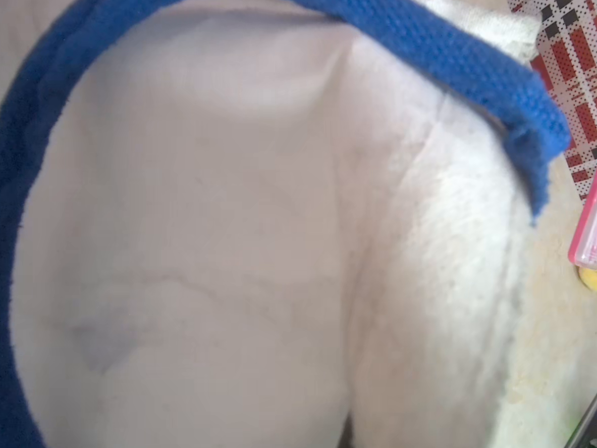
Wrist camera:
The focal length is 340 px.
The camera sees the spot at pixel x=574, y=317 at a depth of 46.5 cm.
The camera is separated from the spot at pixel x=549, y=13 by 51.4 cm.
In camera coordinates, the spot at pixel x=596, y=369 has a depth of 46.4 cm.
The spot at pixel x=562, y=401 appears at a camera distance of 42.8 cm.
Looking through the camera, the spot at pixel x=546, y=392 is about 42.0 cm away.
